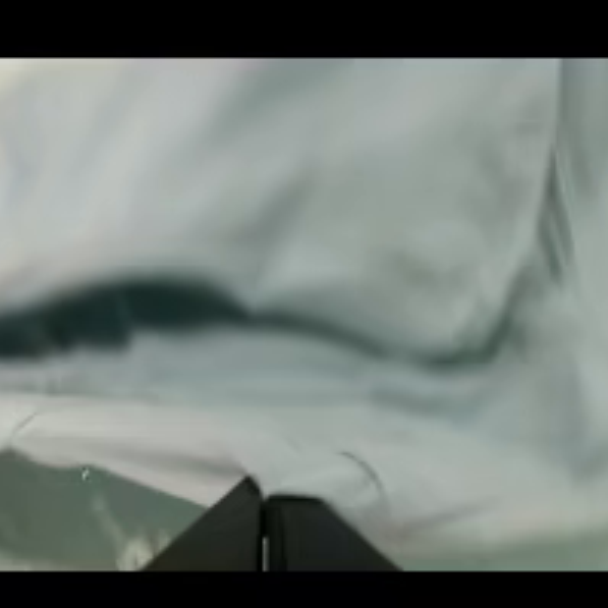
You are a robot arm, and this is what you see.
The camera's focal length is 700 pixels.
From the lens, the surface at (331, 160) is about 312 mm away.
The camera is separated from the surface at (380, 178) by 303 mm.
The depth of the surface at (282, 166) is 323 mm.
